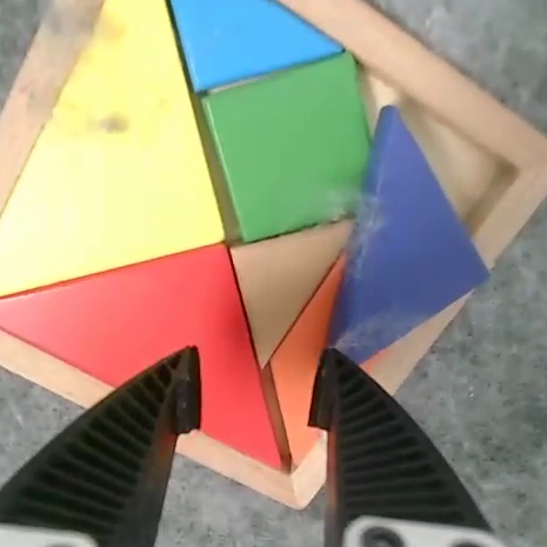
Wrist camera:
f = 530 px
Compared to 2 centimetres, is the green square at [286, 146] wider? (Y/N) Y.
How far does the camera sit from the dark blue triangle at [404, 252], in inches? 4.9 inches.
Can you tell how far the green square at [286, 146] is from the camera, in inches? 4.9 inches.
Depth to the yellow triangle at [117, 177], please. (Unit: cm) 12.4 centimetres.
